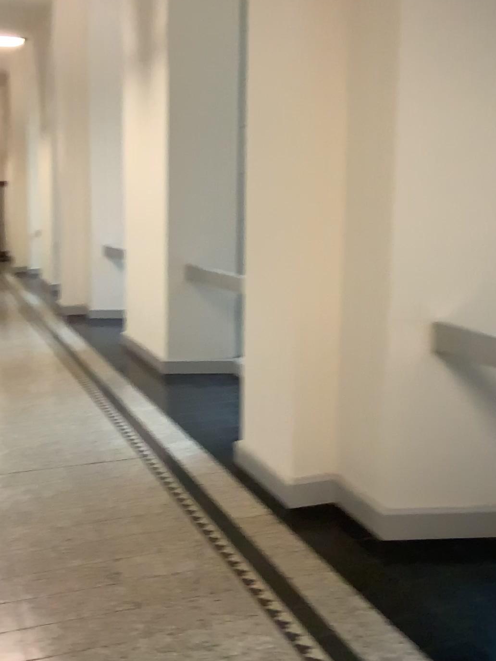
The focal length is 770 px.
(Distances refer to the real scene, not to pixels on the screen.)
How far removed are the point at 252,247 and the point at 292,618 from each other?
6.56 ft

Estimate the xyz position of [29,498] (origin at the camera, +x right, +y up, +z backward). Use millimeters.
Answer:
(-1066, -819, -3763)

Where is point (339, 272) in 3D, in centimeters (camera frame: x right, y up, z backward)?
(43, 28, -364)

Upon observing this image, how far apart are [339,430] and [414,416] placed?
1.67ft

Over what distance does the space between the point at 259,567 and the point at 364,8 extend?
2.46 meters

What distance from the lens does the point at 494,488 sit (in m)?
3.47

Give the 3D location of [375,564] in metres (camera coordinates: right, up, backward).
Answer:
(0.51, -0.94, -3.17)

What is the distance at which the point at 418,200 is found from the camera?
127 inches

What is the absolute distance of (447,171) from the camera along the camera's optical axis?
3223 mm

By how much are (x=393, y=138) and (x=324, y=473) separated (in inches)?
64.5

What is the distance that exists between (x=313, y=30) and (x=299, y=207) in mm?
805

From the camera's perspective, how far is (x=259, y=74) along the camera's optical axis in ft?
12.6

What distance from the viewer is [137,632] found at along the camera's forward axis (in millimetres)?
2646

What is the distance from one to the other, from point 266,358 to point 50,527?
4.32 feet

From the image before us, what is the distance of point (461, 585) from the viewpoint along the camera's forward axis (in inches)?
118

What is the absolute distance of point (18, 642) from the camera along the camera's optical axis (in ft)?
8.42

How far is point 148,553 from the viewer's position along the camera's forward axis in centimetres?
323

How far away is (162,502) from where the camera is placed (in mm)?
3767
